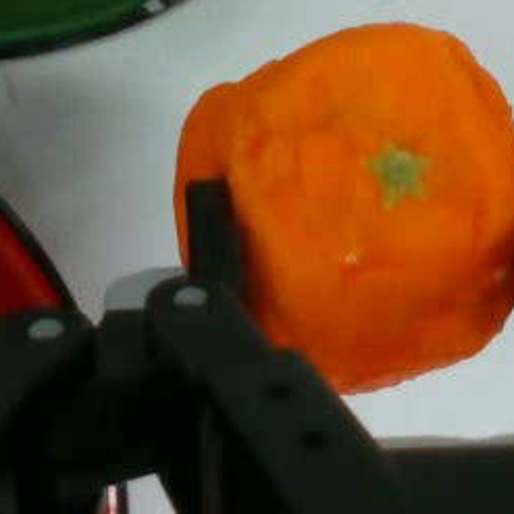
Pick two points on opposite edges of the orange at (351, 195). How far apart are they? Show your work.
Physical span ≈ 5.2 cm
Opposite edges: (298, 51), (417, 375)
Span in the image = √((417 − 298)² + (375 − 51)²) = 345 px
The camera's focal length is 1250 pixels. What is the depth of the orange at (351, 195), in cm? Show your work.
Depth = focal length × physical span / span in the image = 1250 × 5.2 / 345 = 18.8 cm
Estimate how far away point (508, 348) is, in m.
0.367
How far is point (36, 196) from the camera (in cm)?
36.2
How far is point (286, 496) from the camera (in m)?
0.101
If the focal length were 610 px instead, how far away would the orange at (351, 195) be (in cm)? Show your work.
Depth = focal length × physical span / span in the image = 610 × 5.2 / 345 = 9.2 cm
